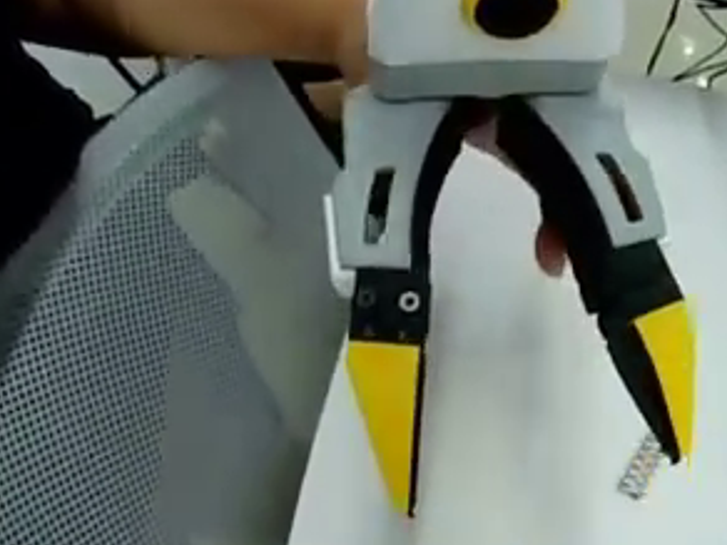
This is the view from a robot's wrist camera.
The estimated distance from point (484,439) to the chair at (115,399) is 19.4 cm.
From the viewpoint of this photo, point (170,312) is 26.6 cm away.
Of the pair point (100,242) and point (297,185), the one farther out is point (297,185).
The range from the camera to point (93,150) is 23.0 cm.
